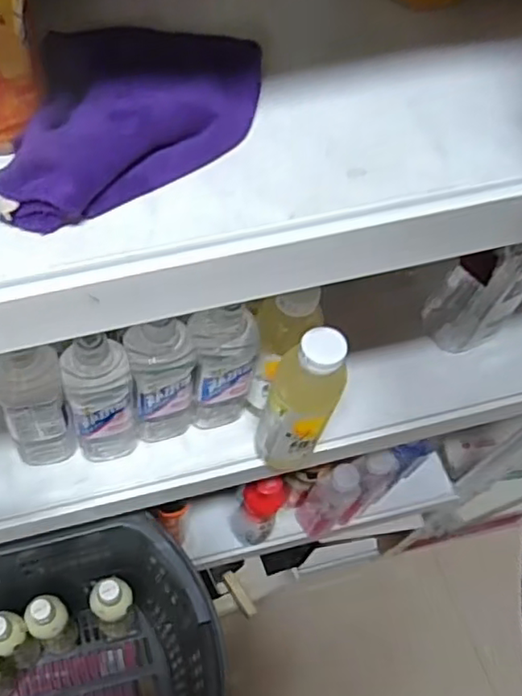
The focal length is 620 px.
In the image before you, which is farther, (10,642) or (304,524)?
(304,524)

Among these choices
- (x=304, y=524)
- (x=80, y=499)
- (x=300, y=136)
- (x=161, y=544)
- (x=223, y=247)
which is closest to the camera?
(x=223, y=247)

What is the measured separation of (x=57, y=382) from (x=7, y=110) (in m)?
0.251

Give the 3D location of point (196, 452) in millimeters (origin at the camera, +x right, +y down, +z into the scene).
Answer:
(-77, 124, 706)

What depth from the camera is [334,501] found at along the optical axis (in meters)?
0.963

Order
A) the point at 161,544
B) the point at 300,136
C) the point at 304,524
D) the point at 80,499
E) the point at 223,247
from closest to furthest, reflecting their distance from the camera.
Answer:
the point at 223,247 < the point at 300,136 < the point at 80,499 < the point at 161,544 < the point at 304,524

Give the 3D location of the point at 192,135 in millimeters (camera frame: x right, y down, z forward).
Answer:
(-45, -125, 406)

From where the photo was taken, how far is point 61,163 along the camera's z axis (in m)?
0.359

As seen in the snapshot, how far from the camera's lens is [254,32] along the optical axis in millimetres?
497

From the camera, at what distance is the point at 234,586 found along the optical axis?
1211mm

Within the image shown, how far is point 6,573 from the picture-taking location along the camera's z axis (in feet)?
2.707

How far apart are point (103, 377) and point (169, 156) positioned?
23.6 centimetres

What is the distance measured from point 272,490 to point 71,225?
0.637 metres

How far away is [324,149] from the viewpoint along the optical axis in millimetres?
435

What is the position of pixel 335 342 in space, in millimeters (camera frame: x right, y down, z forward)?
(60, 1, 560)

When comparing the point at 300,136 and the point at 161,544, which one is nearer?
the point at 300,136

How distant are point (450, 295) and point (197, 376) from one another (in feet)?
1.086

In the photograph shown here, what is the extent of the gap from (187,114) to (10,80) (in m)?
0.104

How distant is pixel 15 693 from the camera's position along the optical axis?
2.959 feet

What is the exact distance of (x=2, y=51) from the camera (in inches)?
14.11

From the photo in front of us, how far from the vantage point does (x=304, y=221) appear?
0.410 m

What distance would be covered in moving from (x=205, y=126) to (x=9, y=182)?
12.4 cm
